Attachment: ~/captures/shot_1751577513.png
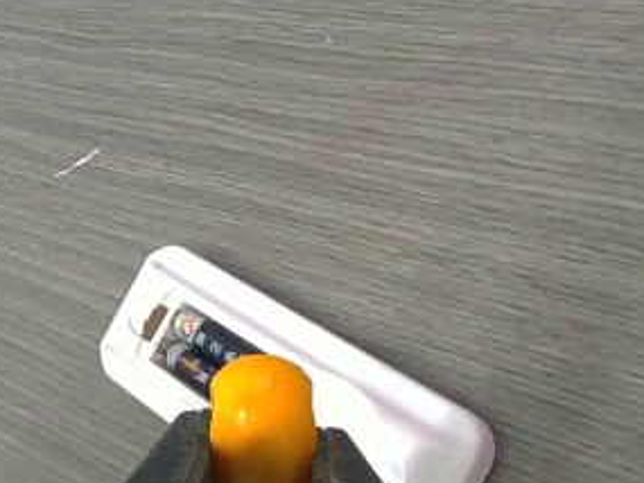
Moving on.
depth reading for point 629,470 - 21.1 cm.
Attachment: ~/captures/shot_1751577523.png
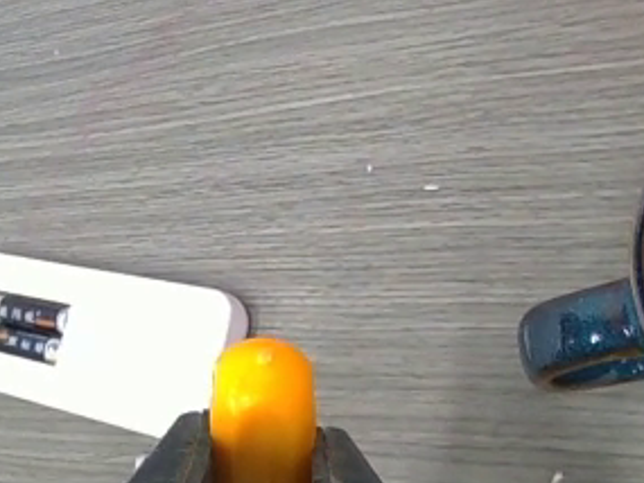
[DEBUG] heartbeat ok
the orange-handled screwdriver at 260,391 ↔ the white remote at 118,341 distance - 16.4 cm.
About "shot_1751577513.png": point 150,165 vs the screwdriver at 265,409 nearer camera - The screwdriver at 265,409.
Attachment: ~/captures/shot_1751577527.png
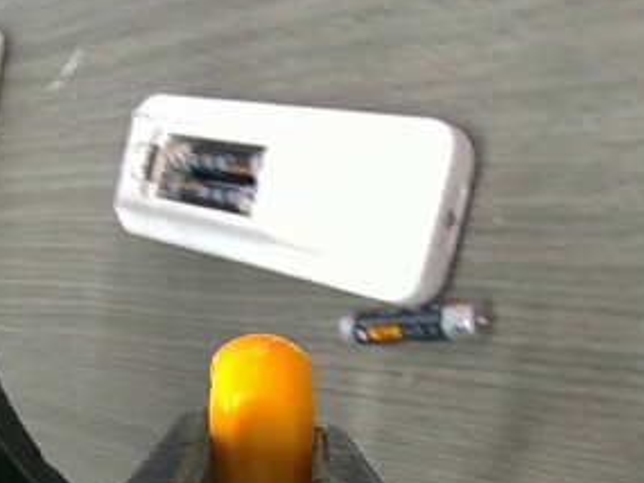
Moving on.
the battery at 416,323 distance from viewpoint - 23.3 cm.
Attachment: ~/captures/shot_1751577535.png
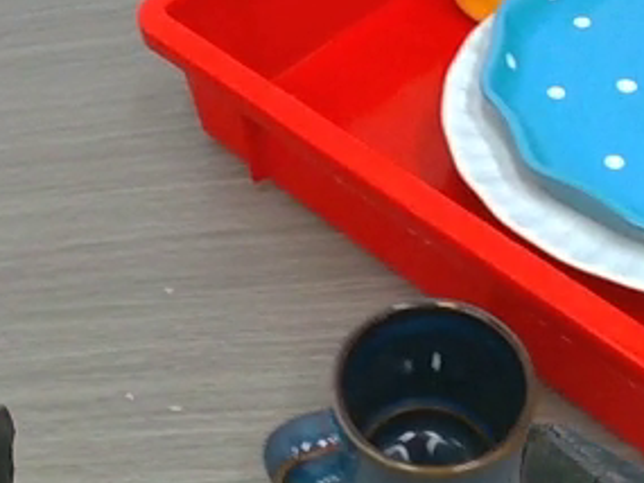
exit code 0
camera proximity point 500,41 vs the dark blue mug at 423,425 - The dark blue mug at 423,425.
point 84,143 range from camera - 47.7 cm.
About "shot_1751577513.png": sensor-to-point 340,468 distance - 11.5 cm.
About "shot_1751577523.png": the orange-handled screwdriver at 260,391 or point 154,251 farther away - Point 154,251.
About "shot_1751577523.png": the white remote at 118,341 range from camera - 27.8 cm.
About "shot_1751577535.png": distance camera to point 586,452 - 12.5 cm.
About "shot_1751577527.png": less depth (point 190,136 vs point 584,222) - Point 584,222.
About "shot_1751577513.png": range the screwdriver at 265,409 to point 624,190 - 14.9 cm.
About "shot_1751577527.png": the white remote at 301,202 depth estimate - 25.1 cm.
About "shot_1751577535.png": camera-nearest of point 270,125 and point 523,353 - Point 523,353.
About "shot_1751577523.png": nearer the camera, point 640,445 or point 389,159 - Point 640,445.
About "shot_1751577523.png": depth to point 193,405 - 26.3 cm.
